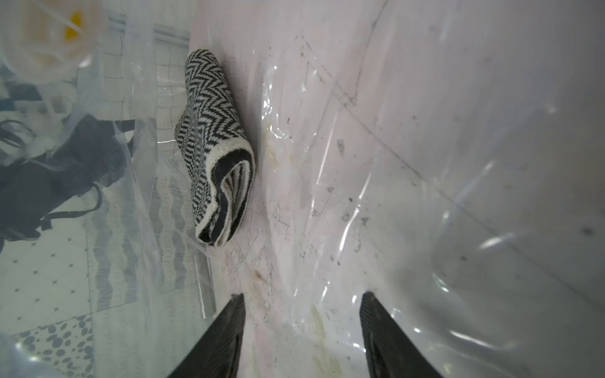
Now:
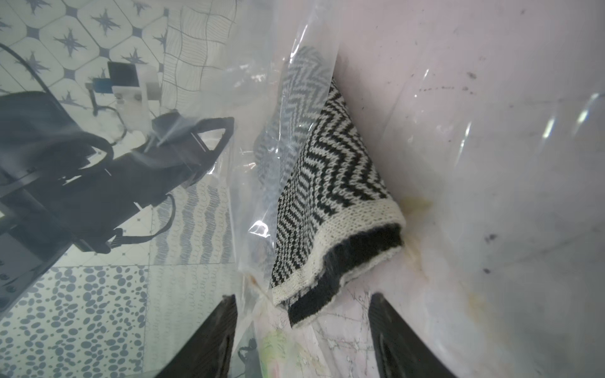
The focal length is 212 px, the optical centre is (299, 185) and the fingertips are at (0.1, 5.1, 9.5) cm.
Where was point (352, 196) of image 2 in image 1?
[227, 135]
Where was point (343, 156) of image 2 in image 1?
[224, 117]
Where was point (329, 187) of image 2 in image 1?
[214, 131]
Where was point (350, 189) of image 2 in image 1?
[227, 132]
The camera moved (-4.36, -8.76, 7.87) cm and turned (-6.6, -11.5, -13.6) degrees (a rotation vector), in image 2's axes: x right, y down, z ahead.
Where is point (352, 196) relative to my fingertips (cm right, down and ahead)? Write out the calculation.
Same point in image 1: (227, 135)
Lens distortion: small
Corrected for the turn = (227, 135) rotated by (6.6, 11.5, 13.6) degrees = (286, 100)
Disparity in y = 100 − 196 = -96 px
Pixels from centre = 100 − 185 = -85 px
Depth = (focal length × move down − pixels from centre × move ahead) / disparity = (212 × (-8.76) − (-85) × 7.87) / (-96) = (-1857.12 − (-668.95)) / (-96) = -1188.17 / (-96) = 12.4 cm
Right of the camera = (x − centre x) × depth / focal length = (352 − 299) × 12.4 / 212 = 3.1 cm
Down from the camera = (y − centre y) × depth / focal length = (196 − 185) × 12.4 / 212 = 0.6 cm
Offset = (right, down, depth) − fingertips = (3.1, 0.6, 12.4) − (0.1, 5.1, 9.5) = (3.0, -4.5, 2.9) cm
Between the fingers? no
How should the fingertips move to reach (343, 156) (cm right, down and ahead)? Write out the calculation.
Same point in image 1: (224, 117)
Lens distortion: small
Corrected for the turn = (224, 117) rotated by (6.6, 11.5, 13.6) degrees = (287, 81)
Disparity in y = 81 − 156 = -75 px
Pixels from centre = 81 − 185 = -104 px
Depth = (focal length × move down − pixels from centre × move ahead) / disparity = (212 × (-8.76) − (-104) × 7.87) / (-75) = (-1857.12 − (-818.48)) / (-75) = -1038.64 / (-75) = 13.8 cm
Right of the camera = (x − centre x) × depth / focal length = (343 − 299) × 13.8 / 212 = 2.9 cm
Down from the camera = (y − centre y) × depth / focal length = (156 − 185) × 13.8 / 212 = -1.9 cm
Offset = (right, down, depth) − fingertips = (2.9, -1.9, 13.8) − (0.1, 5.1, 9.5) = (2.8, -7.0, 4.3) cm
Between the fingers? no
